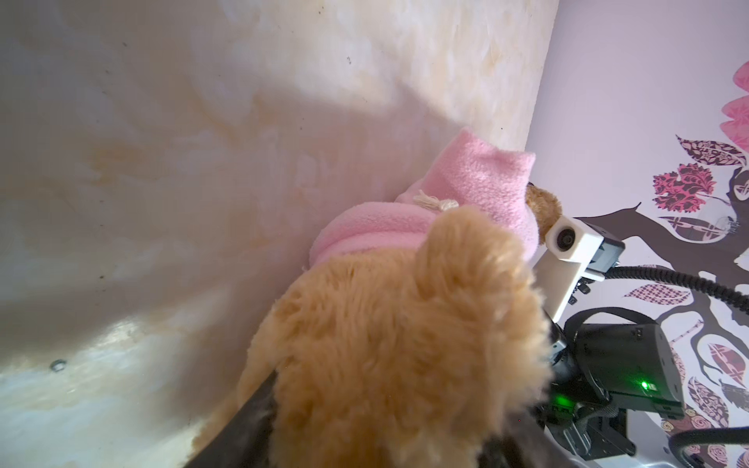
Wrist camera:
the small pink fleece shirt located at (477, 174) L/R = right
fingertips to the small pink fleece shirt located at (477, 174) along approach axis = 97 mm
